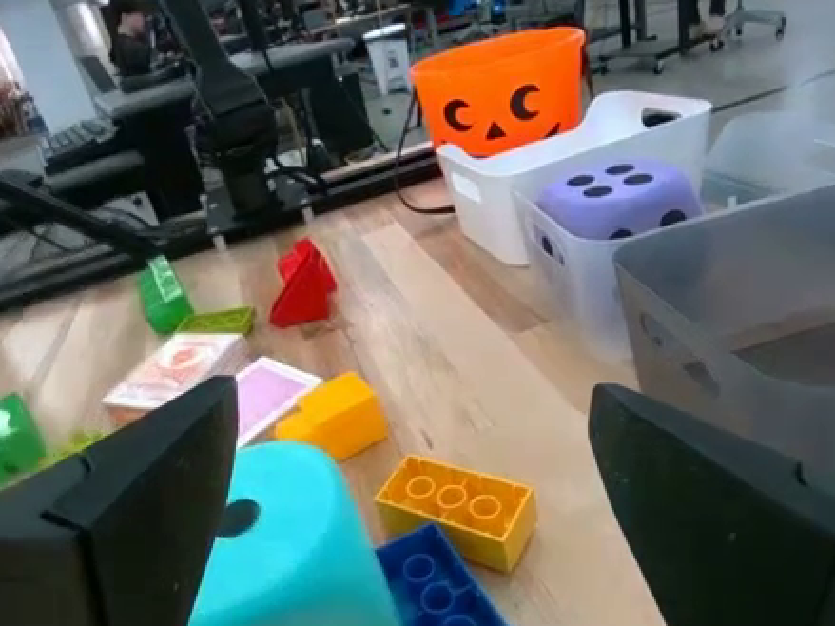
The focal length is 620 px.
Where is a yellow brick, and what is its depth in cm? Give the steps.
Position in the image: (339, 421)
Opposite edges: (312, 391), (345, 457)
Span in pixels = sqrt((345 - 312)**2 + (457 - 391)**2) = 74 px
Real span ~ 4.1 cm
Distance = focal length * real span / span in pixels = 620 * 4.1 / 74 = 34.4 cm
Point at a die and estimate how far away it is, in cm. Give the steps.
Position in the image: (621, 198)
Opposite edges: (551, 218), (688, 179)
Span in pixels = sqrt((688 - 551)**2 + (218 - 179)**2) = 142 px
Real span ~ 8.1 cm
Distance = focal length * real span / span in pixels = 620 * 8.1 / 142 = 35.4 cm
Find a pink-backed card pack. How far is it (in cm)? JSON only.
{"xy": [271, 383], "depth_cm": 40.0}
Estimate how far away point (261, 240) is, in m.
0.71
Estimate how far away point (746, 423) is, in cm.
22.8
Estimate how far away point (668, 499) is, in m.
0.08
